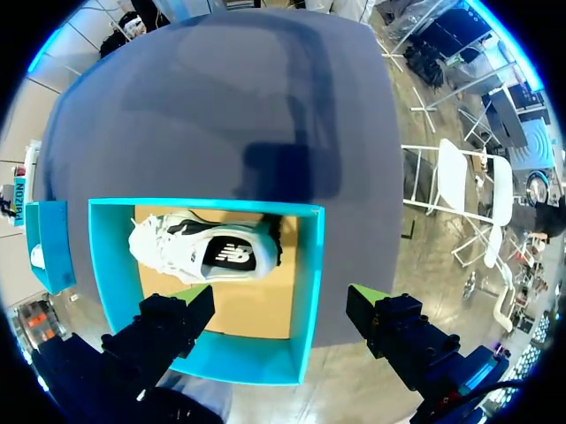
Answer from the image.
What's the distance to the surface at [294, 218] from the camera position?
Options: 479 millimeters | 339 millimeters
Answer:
339 millimeters
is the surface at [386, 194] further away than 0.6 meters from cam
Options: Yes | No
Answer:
No
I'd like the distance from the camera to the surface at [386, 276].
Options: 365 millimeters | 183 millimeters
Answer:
365 millimeters
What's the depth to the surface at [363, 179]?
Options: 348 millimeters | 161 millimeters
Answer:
348 millimeters
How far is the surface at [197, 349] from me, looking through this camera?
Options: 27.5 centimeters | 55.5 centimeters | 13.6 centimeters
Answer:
27.5 centimeters
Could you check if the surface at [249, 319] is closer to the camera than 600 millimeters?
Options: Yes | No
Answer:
Yes
